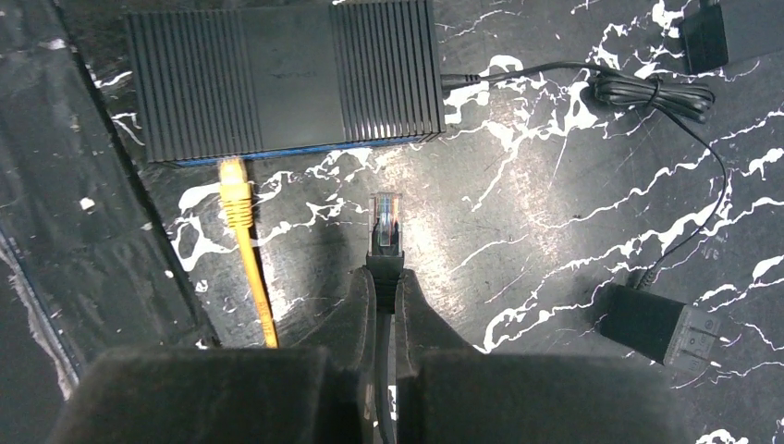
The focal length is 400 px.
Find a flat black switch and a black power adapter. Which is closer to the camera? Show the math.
Flat black switch: at (277, 79), depth: about 18.4 cm
Black power adapter: at (653, 325), depth: about 21.9 cm
Depths: 18.4 < 21.9
Closer to the camera: flat black switch
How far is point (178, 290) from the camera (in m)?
0.21
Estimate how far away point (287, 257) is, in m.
0.22
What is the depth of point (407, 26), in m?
0.19
